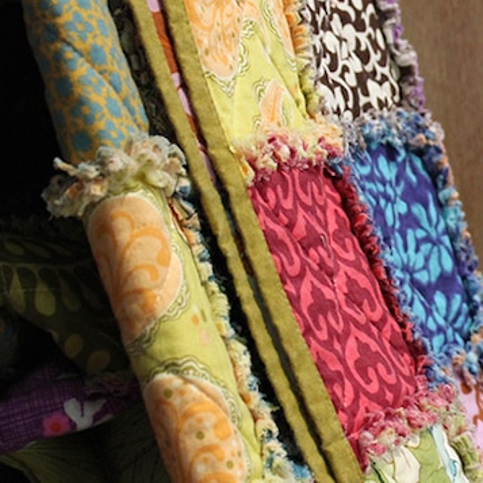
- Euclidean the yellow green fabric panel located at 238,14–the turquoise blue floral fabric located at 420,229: 7.8 inches
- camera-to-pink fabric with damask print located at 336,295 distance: 41.1 inches
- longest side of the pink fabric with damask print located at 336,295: 5.7 inches
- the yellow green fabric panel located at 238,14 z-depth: 41.2 inches
